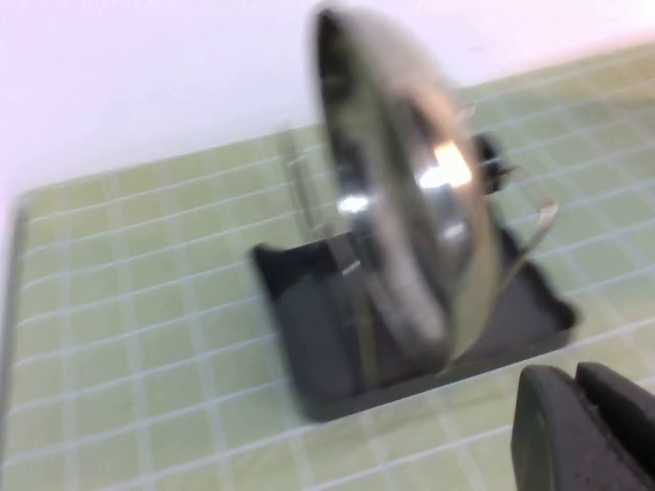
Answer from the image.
Of the spot at x=167, y=41 and the spot at x=225, y=358, nearest the camera position is the spot at x=225, y=358.
The spot at x=148, y=260 is farther from the camera than the spot at x=111, y=465 by 119mm.
The range from the camera to the spot at x=373, y=220 is 424mm.
For the spot at x=409, y=229 versus the spot at x=243, y=302, closer to the camera is the spot at x=409, y=229.
The depth at the lid @ x=404, y=220 is 412mm.
Measured in 3D, the distance from the spot at x=167, y=41 to the lid @ x=404, y=220 is 253mm.
